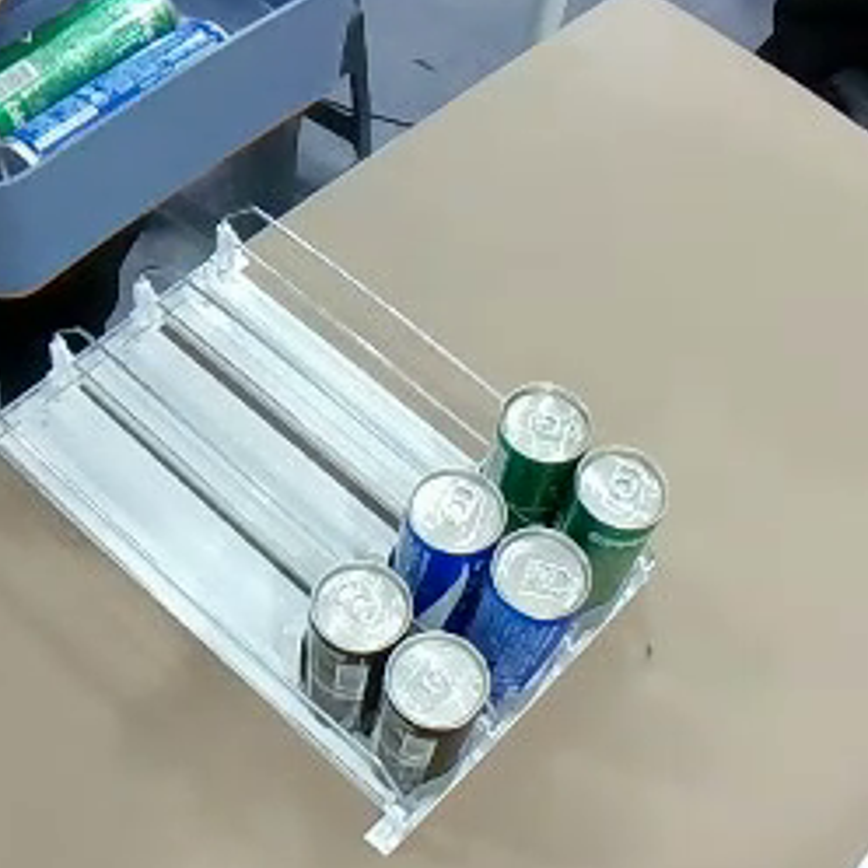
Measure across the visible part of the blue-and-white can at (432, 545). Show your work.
True size ≈ 4.8 cm
Edge pixels: (399, 534), (488, 564)
Size in the image = √((488 − 399)² + (564 − 534)²) = 94 px
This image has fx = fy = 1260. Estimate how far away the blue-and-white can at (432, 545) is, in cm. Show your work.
Distance = focal length × true size / size in the image = 1260 × 4.8 / 94 = 64.3 cm
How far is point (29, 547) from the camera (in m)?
0.758
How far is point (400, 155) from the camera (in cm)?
94.2
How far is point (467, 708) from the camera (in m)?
0.611
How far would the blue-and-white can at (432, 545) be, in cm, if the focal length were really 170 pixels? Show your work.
Distance = focal length × true size / size in the image = 170 × 4.8 / 94 = 8.7 cm
